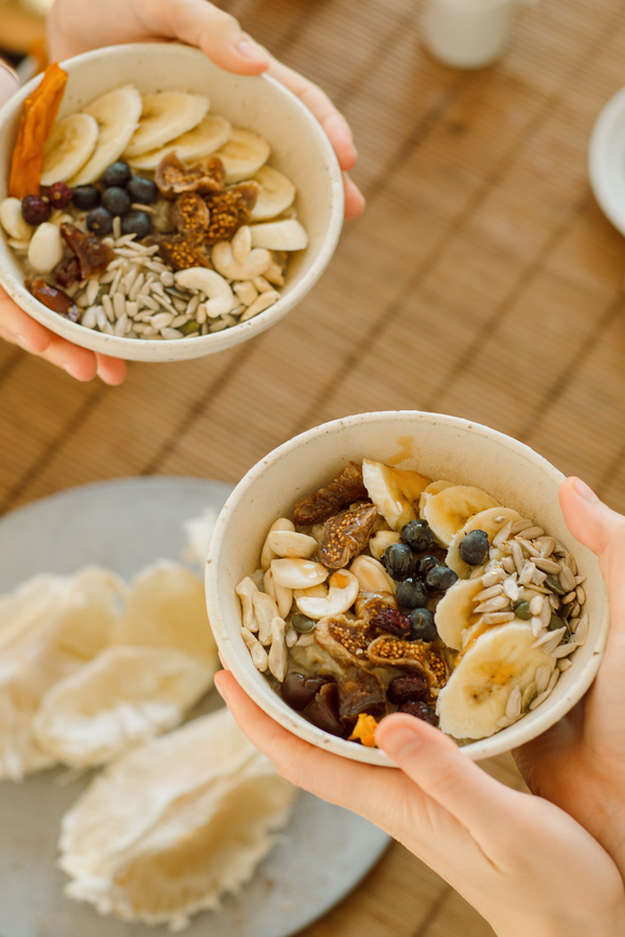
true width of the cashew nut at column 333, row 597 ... 1.4 cm
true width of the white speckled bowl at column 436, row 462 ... 14.6 cm
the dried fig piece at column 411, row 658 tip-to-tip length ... 3.0 cm
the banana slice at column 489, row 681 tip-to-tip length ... 4.9 cm
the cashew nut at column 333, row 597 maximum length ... 2.4 cm
